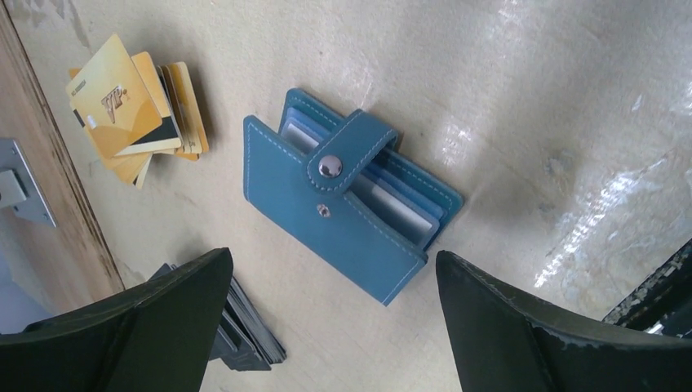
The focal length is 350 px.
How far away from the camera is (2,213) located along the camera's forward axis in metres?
0.465

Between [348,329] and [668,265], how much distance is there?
178 millimetres

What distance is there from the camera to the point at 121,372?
0.248 feet

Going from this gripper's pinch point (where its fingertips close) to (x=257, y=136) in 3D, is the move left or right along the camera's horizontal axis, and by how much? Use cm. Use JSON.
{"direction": "left", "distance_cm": 3.6}

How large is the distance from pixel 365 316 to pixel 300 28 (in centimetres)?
17.3

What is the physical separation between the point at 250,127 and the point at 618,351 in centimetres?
15.1

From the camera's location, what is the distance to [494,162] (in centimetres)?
15.2

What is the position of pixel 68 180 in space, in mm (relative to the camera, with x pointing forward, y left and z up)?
(338, 277, 19)

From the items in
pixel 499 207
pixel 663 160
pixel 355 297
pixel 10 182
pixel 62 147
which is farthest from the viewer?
pixel 10 182

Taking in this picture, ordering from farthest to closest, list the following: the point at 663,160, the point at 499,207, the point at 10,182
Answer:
the point at 10,182 > the point at 499,207 > the point at 663,160

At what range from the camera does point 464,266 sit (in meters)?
0.118

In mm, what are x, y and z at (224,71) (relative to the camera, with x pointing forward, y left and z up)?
(203, 74, 74)

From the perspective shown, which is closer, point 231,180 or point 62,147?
point 231,180

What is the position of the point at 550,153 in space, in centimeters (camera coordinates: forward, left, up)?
(14.0, -8.0, 1.8)

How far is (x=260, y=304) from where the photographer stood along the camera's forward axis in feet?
0.919

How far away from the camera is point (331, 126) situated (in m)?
0.175

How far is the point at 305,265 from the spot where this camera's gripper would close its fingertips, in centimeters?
9.3

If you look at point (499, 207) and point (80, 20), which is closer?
point (499, 207)

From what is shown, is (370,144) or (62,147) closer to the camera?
(370,144)

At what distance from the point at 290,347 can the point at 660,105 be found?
275 mm

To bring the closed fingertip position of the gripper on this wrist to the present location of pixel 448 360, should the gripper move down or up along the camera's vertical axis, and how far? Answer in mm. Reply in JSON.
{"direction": "down", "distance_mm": 73}

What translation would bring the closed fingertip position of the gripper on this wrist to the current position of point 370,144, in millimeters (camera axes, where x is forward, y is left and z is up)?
(3, -16, 48)

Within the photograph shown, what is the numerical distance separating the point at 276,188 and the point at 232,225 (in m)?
0.096

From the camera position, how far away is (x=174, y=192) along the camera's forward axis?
276 millimetres

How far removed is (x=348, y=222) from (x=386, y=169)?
0.104ft

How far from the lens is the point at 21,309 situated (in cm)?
61.6

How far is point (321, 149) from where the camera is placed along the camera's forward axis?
5.80 inches
